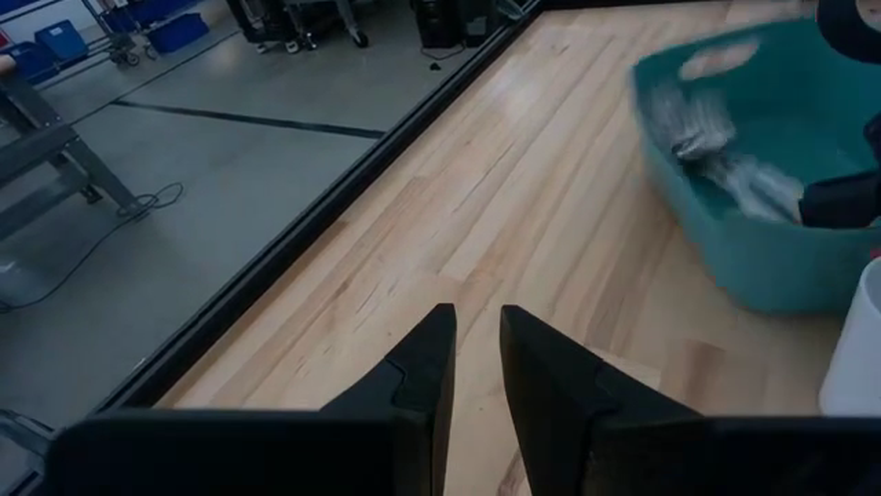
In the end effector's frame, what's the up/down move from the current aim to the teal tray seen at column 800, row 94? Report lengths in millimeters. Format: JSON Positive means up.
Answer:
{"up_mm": 54}
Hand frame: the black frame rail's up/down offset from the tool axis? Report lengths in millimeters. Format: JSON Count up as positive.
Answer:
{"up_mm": -134}
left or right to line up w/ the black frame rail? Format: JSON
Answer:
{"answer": "left"}
